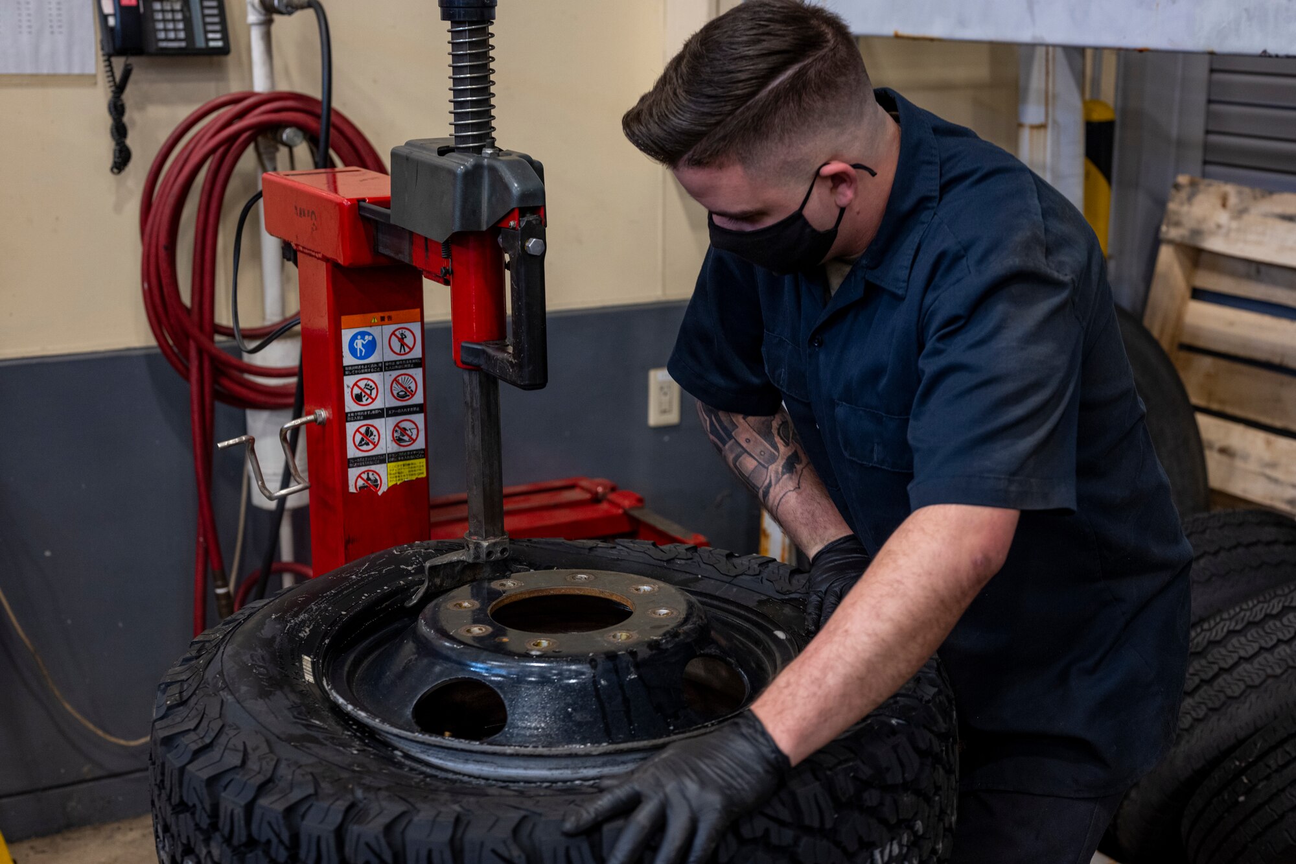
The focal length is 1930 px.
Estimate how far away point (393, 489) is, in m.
2.827
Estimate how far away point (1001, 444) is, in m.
1.981
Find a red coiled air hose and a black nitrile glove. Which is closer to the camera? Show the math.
Red coiled air hose: pixel (198, 314), depth ~ 337.5 cm
Black nitrile glove: pixel (833, 577), depth ~ 240.8 cm
Depths: 240.8 < 337.5
Closer to the camera: black nitrile glove
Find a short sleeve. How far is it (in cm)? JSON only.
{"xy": [999, 397], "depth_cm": 199.3}
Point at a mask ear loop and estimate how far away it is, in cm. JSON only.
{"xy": [816, 179], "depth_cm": 218.0}
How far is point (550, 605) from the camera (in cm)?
237.4
